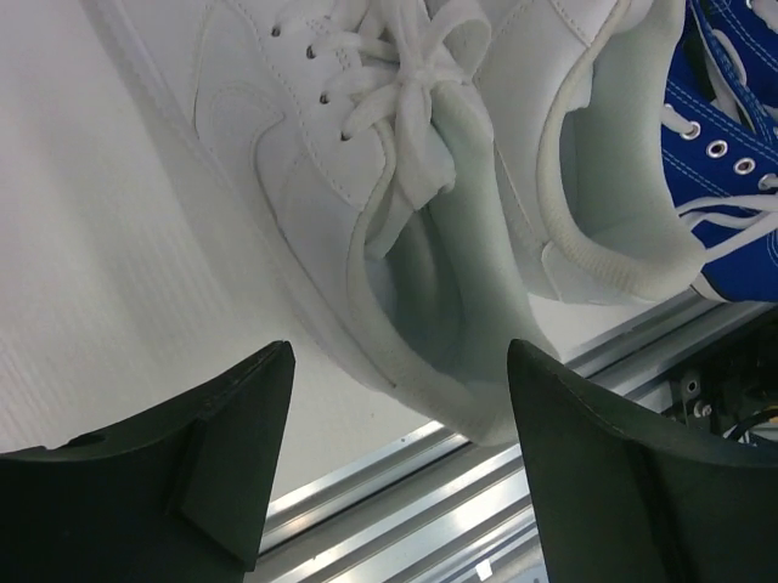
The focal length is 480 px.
<question>Looking from the camera, where would a wedge on the white sneaker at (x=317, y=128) stop it from drifting sideways into the shoe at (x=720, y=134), left or right?</question>
<answer>right</answer>
<question>Looking from the camera, on which side of the shoe would you find the white sneaker, left or right?</question>
<answer>left</answer>
<question>For a time-of-flight sensor at the lens, would the shoe or the white sneaker return its echo later? Answer the white sneaker or the shoe.</question>
<answer>the shoe</answer>
<question>Suppose a lens blur is added that grows stronger with distance from the camera. Which of the white sneaker or the shoe would be more blurred?</question>
<answer>the shoe</answer>
